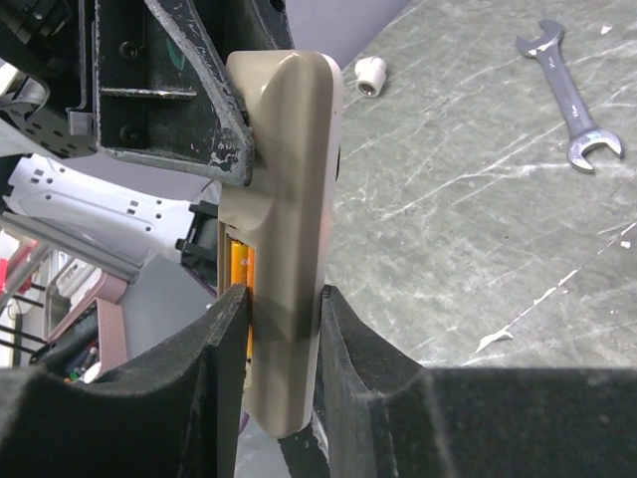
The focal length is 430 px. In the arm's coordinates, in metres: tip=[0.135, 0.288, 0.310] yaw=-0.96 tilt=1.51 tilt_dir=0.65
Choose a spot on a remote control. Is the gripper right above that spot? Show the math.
Remote control: pixel (290, 190)
Spot straight below the gripper: (518, 436)
Error right in the image ≈ 0.025 m (measured in the arm's xy plane; from this camera angle, the point appears left of the landing spot)
Error up in the image ≈ 0.010 m
Image right, in the arm's axes = (cos(yaw), sin(yaw)) = (cos(-0.96), sin(-0.96)) = (0.574, -0.819)
Image up, in the arm's axes = (-sin(yaw), cos(yaw)) = (0.819, 0.574)
Move = error right × image right + error up × image up = 0.025 × (0.574, -0.819) + 0.010 × (0.819, 0.574) = (0.023, -0.015) m
Goal = tip + move = (0.135, 0.288) + (0.023, -0.015) = (0.158, 0.273) m
Length of the move = √(0.023² + (-0.015)²) = 0.027 m
Lined up (within 0.02 m)? 0.027 ≥ 0.02, so no
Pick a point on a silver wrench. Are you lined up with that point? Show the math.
Silver wrench: pixel (568, 95)
Spot straight below the gripper: (518, 436)
Error right in the image ≈ 0.142 m
Error up in the image ≈ 0.312 m
Image right, in the arm's axes = (cos(yaw), sin(yaw)) = (cos(-0.96), sin(-0.96)) = (0.574, -0.819)
Image up, in the arm's axes = (-sin(yaw), cos(yaw)) = (0.819, 0.574)
Move = error right × image right + error up × image up = 0.142 × (0.574, -0.819) + 0.312 × (0.819, 0.574) = (0.337, 0.063) m
Goal = tip + move = (0.135, 0.288) + (0.337, 0.063) = (0.472, 0.351) m
Length of the move = √(0.337² + 0.063²) = 0.343 m
Lined up (within 0.02 m)? 0.343 ≥ 0.02, so no
